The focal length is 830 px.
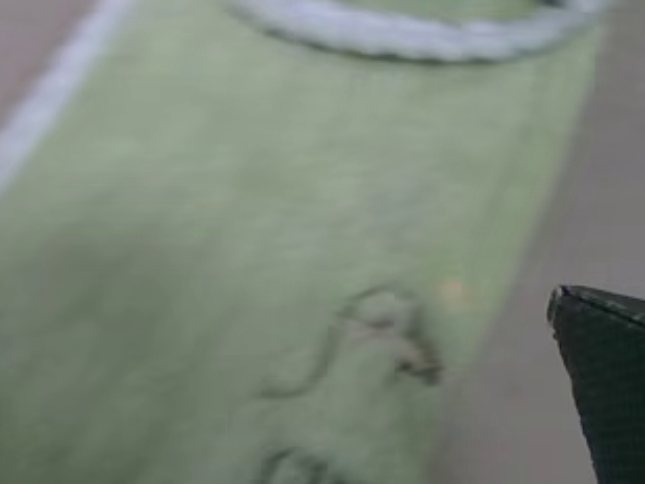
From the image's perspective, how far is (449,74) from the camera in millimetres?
196

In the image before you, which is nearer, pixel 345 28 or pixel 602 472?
pixel 602 472

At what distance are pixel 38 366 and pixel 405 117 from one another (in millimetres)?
97

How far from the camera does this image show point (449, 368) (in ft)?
0.523

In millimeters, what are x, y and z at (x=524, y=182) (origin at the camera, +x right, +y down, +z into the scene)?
(43, -13, 185)

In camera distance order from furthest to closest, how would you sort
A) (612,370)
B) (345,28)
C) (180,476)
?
(345,28) > (180,476) > (612,370)

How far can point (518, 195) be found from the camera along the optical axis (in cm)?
18.3

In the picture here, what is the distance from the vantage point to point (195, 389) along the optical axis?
147 millimetres

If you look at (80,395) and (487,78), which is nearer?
(80,395)

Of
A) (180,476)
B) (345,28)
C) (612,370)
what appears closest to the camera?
(612,370)

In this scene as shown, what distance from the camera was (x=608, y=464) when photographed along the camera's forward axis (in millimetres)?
97

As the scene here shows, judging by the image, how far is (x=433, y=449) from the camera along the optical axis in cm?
15.1

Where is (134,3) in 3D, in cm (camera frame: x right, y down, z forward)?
(-4.6, -5.8, 19.6)

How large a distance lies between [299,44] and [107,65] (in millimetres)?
45

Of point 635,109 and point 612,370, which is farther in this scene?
point 635,109

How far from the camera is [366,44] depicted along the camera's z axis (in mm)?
193

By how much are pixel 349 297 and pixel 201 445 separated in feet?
0.136

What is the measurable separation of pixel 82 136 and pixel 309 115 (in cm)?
5.1

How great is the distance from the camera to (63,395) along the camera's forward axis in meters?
0.143

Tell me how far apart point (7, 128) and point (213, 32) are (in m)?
0.054

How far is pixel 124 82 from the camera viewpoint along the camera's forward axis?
184 millimetres

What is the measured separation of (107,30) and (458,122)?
8.4cm

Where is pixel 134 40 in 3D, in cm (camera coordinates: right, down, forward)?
(-4.4, -4.8, 19.0)
